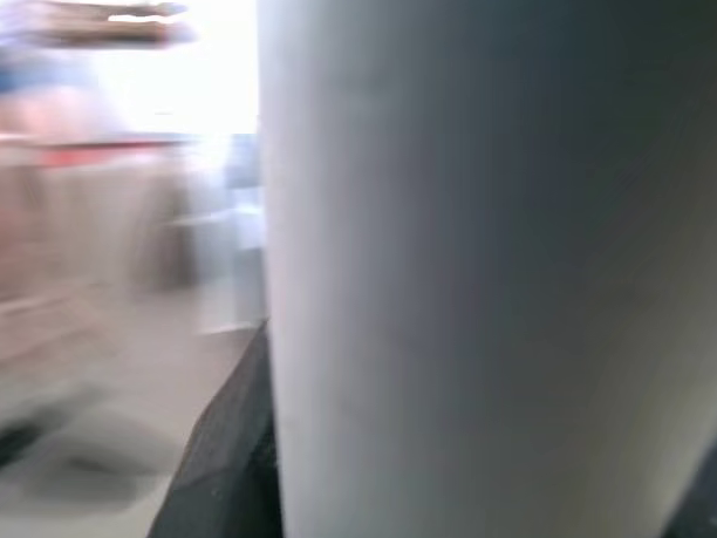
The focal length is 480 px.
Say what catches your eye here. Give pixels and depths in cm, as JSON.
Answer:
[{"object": "leg", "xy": [489, 278], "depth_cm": 5.1}]

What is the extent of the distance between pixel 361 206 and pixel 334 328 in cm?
1.7

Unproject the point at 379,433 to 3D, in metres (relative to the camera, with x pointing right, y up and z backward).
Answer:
(0.003, -0.021, -0.061)

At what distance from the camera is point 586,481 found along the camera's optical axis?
0.204ft

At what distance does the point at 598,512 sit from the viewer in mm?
65

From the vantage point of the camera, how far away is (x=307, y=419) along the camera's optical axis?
67 mm

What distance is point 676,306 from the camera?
54 mm

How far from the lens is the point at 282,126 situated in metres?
0.058

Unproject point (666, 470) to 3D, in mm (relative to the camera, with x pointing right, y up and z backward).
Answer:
(41, -27, -63)

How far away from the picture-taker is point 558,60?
44 mm

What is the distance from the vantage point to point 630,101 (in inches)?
1.79

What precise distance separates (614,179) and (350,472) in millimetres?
49

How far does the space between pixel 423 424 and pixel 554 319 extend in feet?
0.068

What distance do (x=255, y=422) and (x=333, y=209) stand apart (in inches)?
1.22

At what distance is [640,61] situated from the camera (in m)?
0.045
